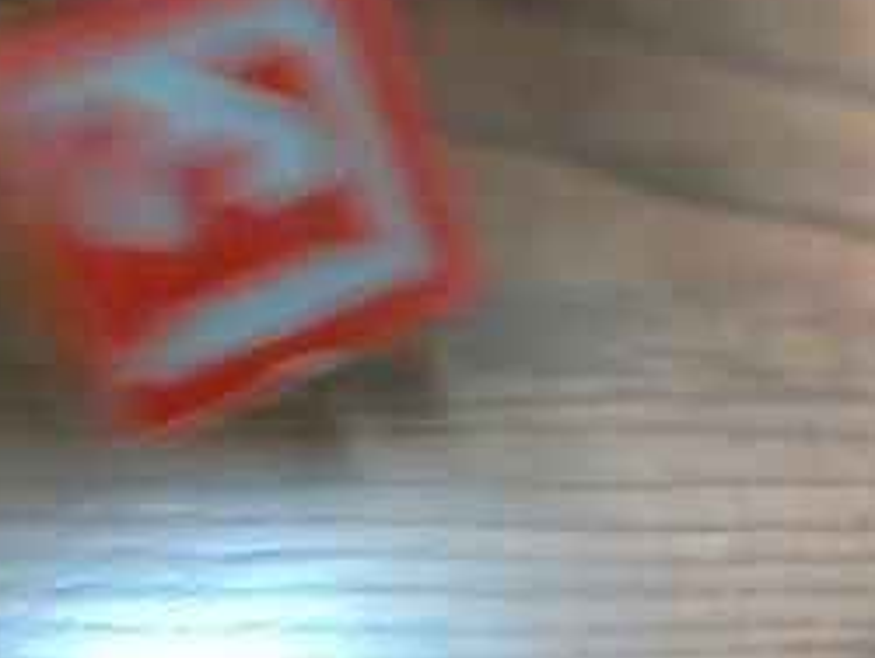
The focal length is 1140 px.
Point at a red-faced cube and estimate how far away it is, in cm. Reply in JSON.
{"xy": [180, 106], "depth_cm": 7.8}
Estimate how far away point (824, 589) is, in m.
0.139
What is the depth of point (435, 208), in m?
0.084
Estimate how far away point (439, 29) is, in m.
0.111
